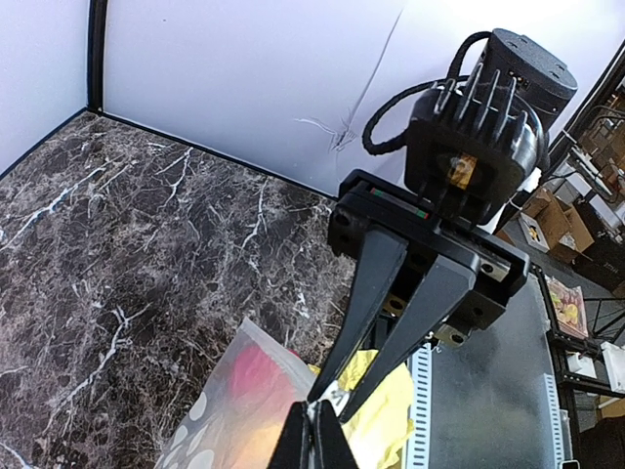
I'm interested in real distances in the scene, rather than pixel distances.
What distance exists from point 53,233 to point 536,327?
39.35 inches

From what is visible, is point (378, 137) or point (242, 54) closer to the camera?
point (242, 54)

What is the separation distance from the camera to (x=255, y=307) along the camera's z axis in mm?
473

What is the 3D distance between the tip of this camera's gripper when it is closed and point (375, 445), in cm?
20.6

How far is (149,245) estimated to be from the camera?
475 millimetres

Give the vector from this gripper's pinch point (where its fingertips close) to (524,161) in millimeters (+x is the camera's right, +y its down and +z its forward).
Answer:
(52, -72, -23)

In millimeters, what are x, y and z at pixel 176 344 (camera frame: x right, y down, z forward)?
(-165, 140, 396)

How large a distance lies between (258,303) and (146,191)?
10.99 inches

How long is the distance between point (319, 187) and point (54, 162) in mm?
572

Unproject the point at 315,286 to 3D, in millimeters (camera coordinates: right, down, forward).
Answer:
(19, 81, 532)

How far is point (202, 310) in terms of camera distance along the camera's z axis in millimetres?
440

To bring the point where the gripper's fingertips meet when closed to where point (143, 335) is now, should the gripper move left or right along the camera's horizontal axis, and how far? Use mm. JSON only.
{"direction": "left", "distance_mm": 210}

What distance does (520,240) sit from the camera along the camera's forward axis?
248.1 centimetres

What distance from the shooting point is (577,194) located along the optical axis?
282.4cm

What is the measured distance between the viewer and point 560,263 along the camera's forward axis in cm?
254.4

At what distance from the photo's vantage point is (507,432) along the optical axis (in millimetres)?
445

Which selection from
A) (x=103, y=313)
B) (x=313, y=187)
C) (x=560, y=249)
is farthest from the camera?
(x=560, y=249)

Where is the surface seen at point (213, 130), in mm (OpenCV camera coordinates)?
(-202, -235, 706)

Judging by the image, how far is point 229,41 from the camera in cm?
56.4

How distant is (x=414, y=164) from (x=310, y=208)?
0.551 metres

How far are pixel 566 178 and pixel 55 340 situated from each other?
3.099 feet

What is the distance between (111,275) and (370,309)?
41.9 cm

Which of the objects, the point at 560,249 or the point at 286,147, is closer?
the point at 286,147

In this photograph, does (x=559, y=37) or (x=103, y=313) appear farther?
(x=559, y=37)

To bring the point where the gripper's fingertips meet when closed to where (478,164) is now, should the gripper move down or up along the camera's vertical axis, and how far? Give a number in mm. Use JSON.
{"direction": "up", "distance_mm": 73}

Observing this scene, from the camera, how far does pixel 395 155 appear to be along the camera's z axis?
2.210 feet

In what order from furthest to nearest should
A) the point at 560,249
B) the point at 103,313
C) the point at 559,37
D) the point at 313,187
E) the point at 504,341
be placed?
the point at 560,249
the point at 313,187
the point at 504,341
the point at 559,37
the point at 103,313
